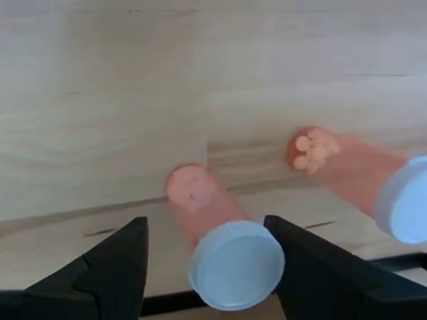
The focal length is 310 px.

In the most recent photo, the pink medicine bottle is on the right.
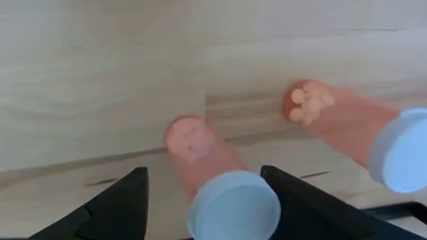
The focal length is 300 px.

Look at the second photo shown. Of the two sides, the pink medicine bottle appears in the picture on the right.
